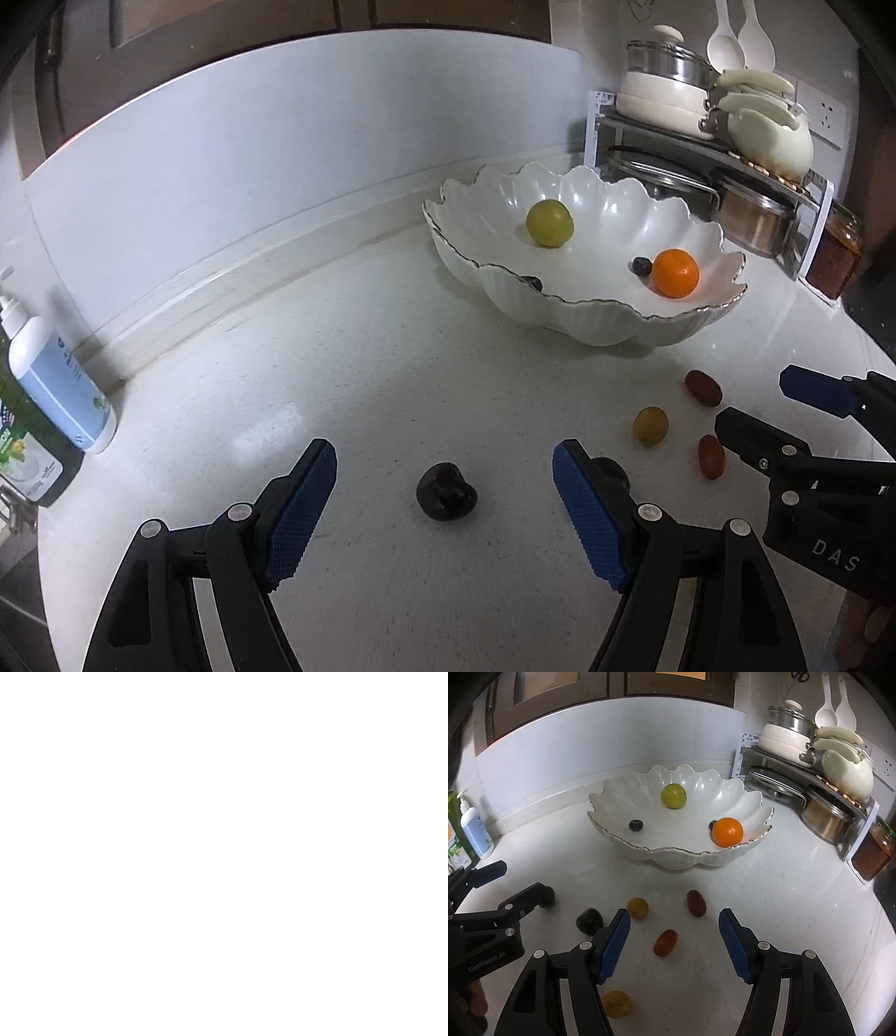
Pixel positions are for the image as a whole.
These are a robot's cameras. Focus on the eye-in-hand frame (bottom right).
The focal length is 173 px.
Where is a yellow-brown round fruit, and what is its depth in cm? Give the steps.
Pixel: (637, 907)
Opposite edges: (633, 898), (643, 918)
Size in the image = √((643 − 633)² + (918 − 898)²) = 22 px
Actual size ≈ 2.3 cm
Distance = focal length × actual size / size in the image = 173 × 2.3 / 22 = 18.1 cm
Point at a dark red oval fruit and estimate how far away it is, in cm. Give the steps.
Pixel: (696, 903)
Opposite edges: (694, 889), (698, 917)
Size in the image = √((698 − 694)² + (917 − 889)²) = 28 px
Actual size ≈ 3.1 cm
Distance = focal length × actual size / size in the image = 173 × 3.1 / 28 = 19.2 cm
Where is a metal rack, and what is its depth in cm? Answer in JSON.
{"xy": [809, 775], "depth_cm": 25.3}
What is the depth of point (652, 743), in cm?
35.0
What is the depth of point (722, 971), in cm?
13.8
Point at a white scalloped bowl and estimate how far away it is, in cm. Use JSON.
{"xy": [680, 859], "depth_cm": 16.4}
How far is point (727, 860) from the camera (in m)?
0.190
